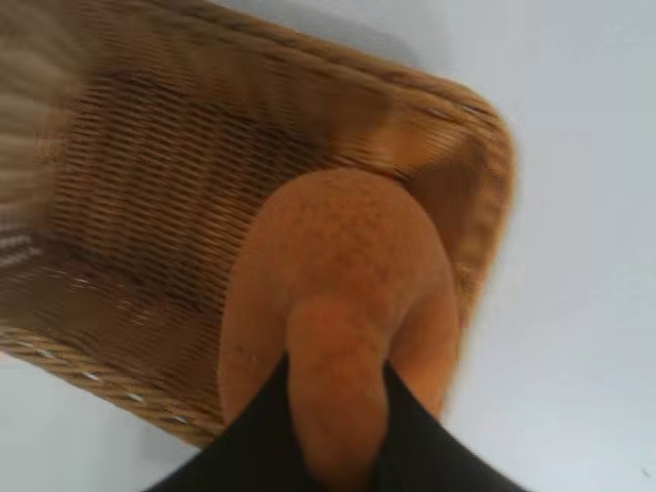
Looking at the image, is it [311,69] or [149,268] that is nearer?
[311,69]

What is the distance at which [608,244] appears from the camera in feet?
0.974

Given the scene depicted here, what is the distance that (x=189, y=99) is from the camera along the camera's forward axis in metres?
0.308

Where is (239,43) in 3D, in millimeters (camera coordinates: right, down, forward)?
(-41, -85, 236)

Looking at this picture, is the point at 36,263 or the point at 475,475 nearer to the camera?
the point at 475,475

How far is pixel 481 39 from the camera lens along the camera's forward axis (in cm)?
30.5

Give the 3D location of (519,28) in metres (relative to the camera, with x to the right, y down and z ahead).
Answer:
(0.107, -0.118, 0.304)

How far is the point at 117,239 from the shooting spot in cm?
31.2

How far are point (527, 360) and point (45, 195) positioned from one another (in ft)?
0.972

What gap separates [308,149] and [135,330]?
0.136 metres

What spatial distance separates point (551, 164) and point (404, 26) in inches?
4.60

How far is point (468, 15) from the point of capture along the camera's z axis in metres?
0.306

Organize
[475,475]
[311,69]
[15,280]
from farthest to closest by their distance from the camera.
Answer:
1. [15,280]
2. [311,69]
3. [475,475]

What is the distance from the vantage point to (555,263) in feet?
0.983

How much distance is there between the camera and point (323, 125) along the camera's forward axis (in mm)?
278

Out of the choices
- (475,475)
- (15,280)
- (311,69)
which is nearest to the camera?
(475,475)

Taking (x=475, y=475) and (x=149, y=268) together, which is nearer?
(x=475, y=475)

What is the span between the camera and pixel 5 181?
0.983ft

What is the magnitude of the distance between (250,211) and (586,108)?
0.656ft

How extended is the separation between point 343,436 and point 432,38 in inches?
10.90

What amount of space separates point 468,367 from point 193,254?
0.566ft

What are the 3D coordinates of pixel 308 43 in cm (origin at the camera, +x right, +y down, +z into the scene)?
(-1.0, -8.5, 23.4)

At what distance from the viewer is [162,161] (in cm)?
31.1
